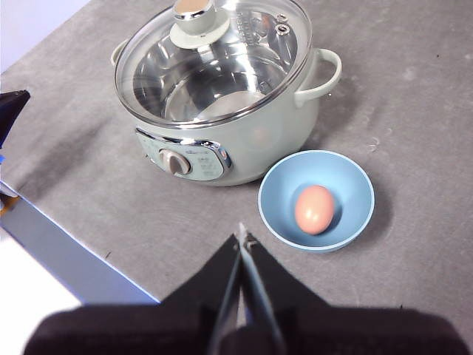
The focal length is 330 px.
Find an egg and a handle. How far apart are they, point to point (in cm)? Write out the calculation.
Egg: pixel (314, 208), depth: about 36.8 cm
Handle: pixel (303, 96), depth: about 35.4 cm
Gap in the image plane: about 12.2 cm
Depth gap = 36.8 - 35.4 = 1.4 cm
Straight-line distance = sqrt(gap in the image plane^2 + depth gap^2) = sqrt(12.2^2 + 1.4^2) = 12.3 cm
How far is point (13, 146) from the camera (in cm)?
59.0
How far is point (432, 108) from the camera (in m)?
0.450
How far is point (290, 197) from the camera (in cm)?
40.7
